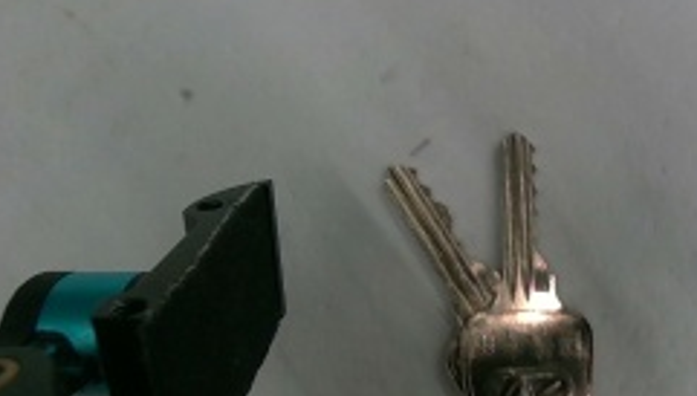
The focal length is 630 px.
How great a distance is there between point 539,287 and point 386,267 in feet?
0.094

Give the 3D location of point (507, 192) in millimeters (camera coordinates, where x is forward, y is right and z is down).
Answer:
(115, 30, -1)

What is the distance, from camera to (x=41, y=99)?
0.415 ft

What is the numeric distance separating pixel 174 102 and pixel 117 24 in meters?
0.019

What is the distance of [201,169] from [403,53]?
4.4 centimetres

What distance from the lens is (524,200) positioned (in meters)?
0.114

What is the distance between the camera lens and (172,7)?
4.90 inches

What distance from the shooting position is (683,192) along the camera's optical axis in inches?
4.38

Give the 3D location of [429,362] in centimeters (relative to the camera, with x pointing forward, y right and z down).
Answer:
(11.6, 1.5, 3.1)

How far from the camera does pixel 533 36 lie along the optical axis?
11.6 cm

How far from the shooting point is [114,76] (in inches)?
4.93

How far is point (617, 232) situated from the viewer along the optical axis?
0.112 meters

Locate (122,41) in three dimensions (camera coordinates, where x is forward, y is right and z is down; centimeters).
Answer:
(12.5, -4.2, -2.9)

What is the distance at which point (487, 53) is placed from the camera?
117 millimetres

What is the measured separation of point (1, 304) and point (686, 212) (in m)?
0.128

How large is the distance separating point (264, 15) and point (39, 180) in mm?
52

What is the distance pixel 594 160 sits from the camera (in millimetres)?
114

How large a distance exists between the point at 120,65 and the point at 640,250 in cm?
10.4
